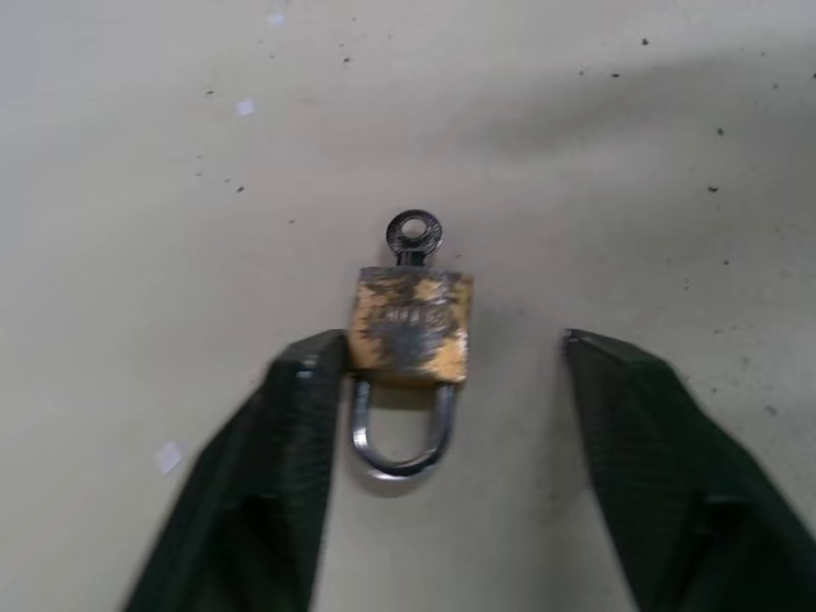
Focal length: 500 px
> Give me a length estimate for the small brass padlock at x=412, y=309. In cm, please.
5.6 cm
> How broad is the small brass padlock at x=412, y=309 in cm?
2.4 cm
